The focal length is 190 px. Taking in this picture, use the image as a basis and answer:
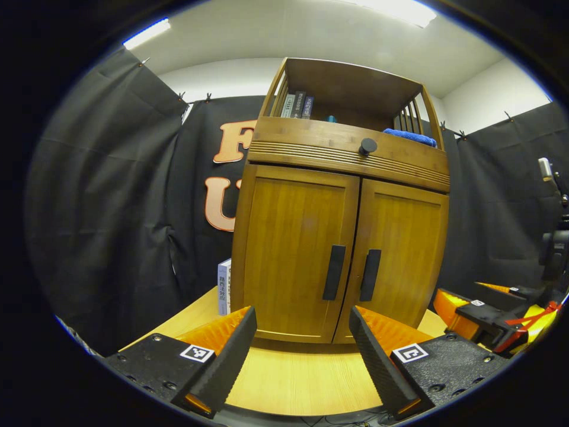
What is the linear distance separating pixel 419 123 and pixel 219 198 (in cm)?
108.1

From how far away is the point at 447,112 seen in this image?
91.9 centimetres

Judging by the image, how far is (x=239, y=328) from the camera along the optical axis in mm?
107

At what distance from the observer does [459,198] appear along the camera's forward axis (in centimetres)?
75.7

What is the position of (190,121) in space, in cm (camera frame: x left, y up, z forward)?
(68.3, 72.7, 107.8)

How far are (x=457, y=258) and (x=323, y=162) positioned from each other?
106.8 cm

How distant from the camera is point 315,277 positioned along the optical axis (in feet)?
1.36

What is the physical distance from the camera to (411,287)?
38.5 cm

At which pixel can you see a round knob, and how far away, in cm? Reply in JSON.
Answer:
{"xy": [367, 146], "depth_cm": 38.1}

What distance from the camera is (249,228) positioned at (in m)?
0.43

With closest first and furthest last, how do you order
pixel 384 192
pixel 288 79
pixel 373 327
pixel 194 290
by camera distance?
pixel 373 327 → pixel 384 192 → pixel 288 79 → pixel 194 290

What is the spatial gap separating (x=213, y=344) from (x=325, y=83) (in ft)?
3.10

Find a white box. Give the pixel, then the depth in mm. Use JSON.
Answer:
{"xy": [224, 287], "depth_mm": 651}

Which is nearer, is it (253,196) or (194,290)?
(253,196)

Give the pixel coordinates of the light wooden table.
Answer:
(294, 385)

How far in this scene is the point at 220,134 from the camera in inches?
41.95

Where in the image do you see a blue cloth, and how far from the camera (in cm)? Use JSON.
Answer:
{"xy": [410, 136], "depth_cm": 42.2}

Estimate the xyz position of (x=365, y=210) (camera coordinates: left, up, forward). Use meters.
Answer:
(-0.187, 0.009, 0.408)

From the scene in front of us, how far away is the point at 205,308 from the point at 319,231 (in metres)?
0.61

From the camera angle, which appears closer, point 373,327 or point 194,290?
point 373,327

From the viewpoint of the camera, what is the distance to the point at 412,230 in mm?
390
